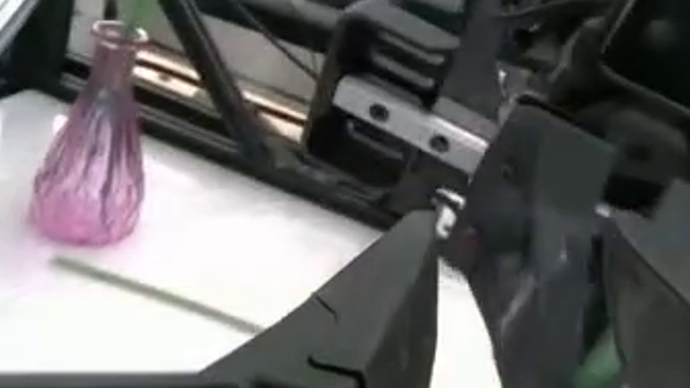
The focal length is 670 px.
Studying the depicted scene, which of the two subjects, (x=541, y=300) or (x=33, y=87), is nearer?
(x=541, y=300)

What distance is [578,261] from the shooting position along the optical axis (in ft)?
0.493

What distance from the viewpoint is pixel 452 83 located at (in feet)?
0.620

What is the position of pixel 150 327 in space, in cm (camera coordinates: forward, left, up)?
(45.1, 11.8, -8.2)

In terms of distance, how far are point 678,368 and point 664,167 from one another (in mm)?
116

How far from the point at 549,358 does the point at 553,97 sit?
79 millimetres

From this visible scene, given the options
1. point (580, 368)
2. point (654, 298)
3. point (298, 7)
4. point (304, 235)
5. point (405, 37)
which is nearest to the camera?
point (654, 298)

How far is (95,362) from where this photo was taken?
0.417 metres

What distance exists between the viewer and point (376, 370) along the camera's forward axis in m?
0.064

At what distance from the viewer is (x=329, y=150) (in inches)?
8.23

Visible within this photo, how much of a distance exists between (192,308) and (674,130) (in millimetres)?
368

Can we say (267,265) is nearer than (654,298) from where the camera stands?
No

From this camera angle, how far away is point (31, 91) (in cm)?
66.9

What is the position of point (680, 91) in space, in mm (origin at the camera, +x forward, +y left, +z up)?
(169, -93, 28)

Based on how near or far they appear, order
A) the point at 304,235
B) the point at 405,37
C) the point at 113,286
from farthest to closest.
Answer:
the point at 304,235 > the point at 113,286 > the point at 405,37

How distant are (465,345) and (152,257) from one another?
23.9cm

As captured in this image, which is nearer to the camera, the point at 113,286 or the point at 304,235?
the point at 113,286

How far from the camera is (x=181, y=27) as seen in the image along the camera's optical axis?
590 mm

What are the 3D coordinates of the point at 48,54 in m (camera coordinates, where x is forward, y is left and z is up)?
(0.651, 0.269, 0.131)

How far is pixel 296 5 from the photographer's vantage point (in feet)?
3.190

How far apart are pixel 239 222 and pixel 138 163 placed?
0.103m

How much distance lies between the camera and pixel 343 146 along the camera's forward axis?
0.678ft

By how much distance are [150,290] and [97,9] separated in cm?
30.9
